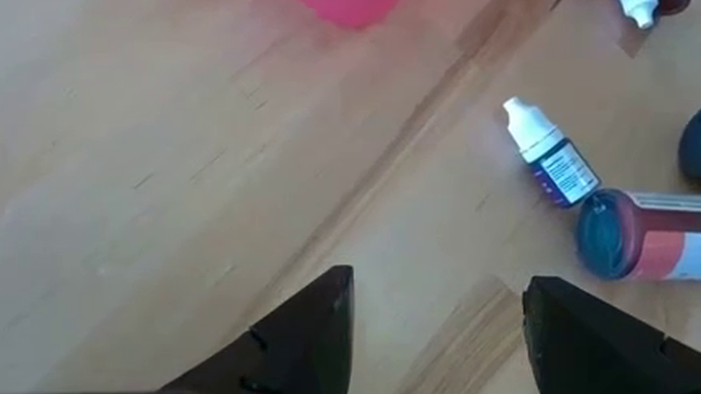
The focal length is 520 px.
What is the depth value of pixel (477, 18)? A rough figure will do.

0.22 m

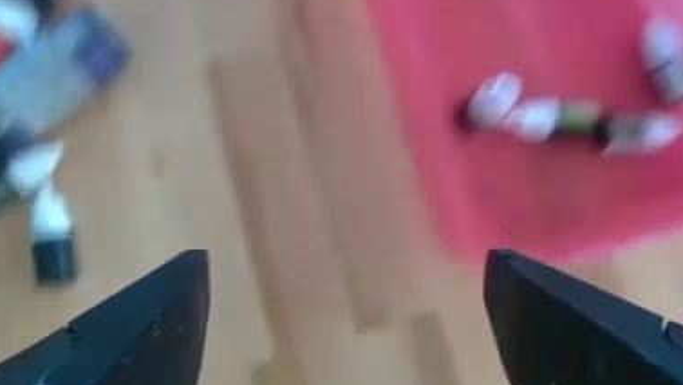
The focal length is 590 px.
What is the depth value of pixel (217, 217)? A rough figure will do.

0.29 m

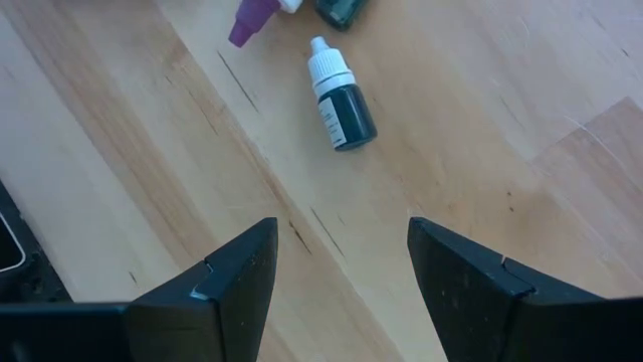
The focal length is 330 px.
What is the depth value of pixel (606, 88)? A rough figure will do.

0.13 m

